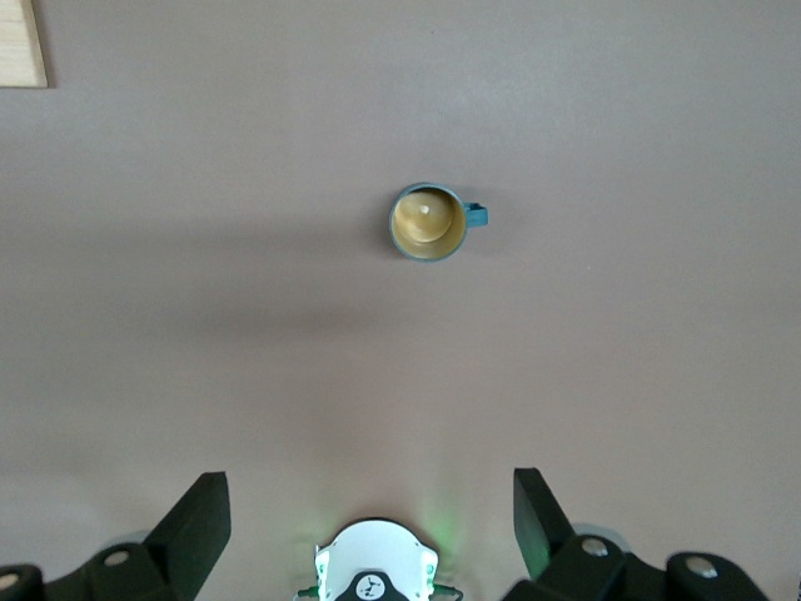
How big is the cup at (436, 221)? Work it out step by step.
Physical size ≈ 8.9 cm
Edge pixels: (416, 259), (452, 191)
Apparent size = √((452 − 416)² + (259 − 191)²) = 77 px
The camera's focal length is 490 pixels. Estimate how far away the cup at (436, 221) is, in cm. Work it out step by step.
Distance from the camera = focal length × physical size ÷ apparent size = 490 × 8.9 ÷ 77 = 56.6 cm
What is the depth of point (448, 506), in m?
0.72
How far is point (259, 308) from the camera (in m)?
0.63
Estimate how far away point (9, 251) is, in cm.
60.8
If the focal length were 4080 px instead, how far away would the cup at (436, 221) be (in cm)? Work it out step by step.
Distance from the camera = focal length × physical size ÷ apparent size = 4080 × 8.9 ÷ 77 = 471.6 cm
